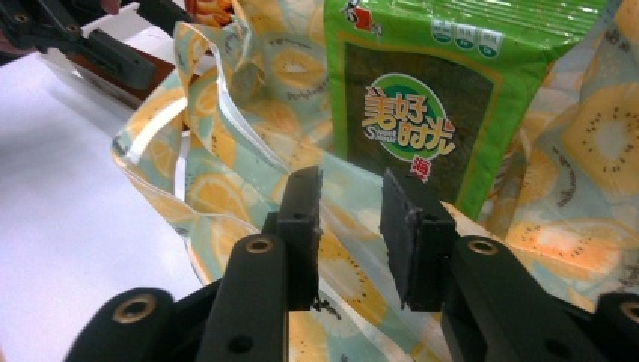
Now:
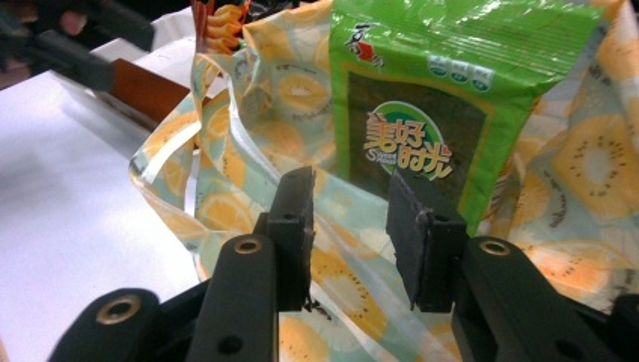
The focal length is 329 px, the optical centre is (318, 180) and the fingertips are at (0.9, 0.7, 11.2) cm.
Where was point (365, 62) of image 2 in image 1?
[362, 31]
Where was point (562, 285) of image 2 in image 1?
[570, 266]
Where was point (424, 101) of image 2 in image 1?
[426, 72]
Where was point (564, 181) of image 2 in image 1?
[574, 157]
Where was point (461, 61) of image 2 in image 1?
[468, 24]
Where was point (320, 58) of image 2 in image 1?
[315, 30]
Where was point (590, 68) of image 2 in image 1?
[606, 34]
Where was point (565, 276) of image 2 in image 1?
[574, 257]
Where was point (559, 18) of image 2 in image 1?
out of view
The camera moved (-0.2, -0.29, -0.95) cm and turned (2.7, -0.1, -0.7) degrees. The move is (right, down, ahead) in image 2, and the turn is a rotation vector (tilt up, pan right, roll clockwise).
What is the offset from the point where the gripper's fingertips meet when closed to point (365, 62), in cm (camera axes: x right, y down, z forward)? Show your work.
Match in image 1: (362, 31)
Lens distortion: small, but the parallax is too slight for a reliable depth
Depth by eye ~ 16.6 cm
Right of the camera = (x - centre x) * depth / focal length = (365 - 318) * 16.6 / 329 = 2.4 cm
Down from the camera = (y - centre y) * depth / focal length = (62 - 180) * 16.6 / 329 = -6.0 cm
From the fingertips = (right, down, depth) - fingertips = (2.4, -6.0, 16.6) - (0.9, 0.7, 11.2) = (1.5, -6.7, 5.4) cm
Is that point where the fingertips would close? no
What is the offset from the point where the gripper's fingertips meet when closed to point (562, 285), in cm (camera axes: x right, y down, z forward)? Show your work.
Match in image 1: (570, 266)
Lens distortion: small
With the camera's turn undone = (570, 266) rotated by (-2.7, 0.1, 0.7) degrees = (573, 286)
Parallax in x = 573 - 562 = 11 px
Pixels from centre = 573 - 318 = 255 px
Depth = (focal length * move right - pixels from centre * move ahead) / parallax = (329 * (-0.2) - 255 * (-0.95)) / 11 = (-65.8 - (-242.25)) / 11 = 176.45 / 11 = 16.0 cm
Right of the camera ~ 12.0 cm
Down from the camera ~ 5.2 cm
From the fingertips = (right, down, depth) - fingertips = (12.0, 5.2, 16.0) - (0.9, 0.7, 11.2) = (11.1, 4.5, 4.8) cm
Is that point where the fingertips would close? no
